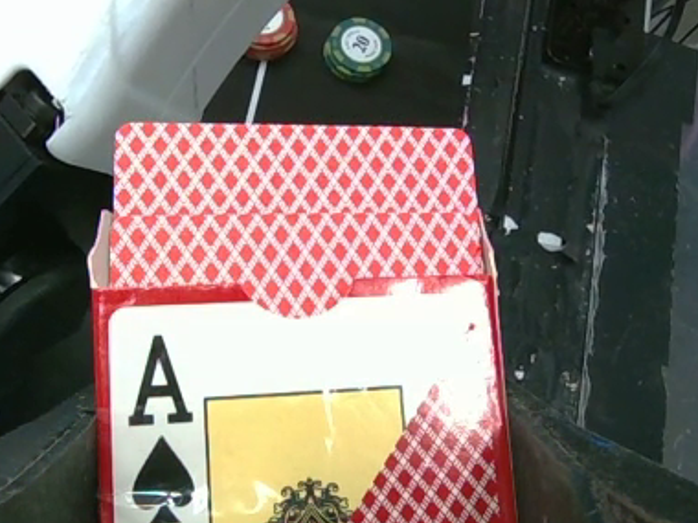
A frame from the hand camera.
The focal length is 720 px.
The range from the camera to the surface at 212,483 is three inches.
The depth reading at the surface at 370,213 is five inches.
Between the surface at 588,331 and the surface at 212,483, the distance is sixteen inches.
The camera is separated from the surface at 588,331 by eighteen inches.
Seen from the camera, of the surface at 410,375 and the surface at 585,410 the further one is the surface at 585,410.
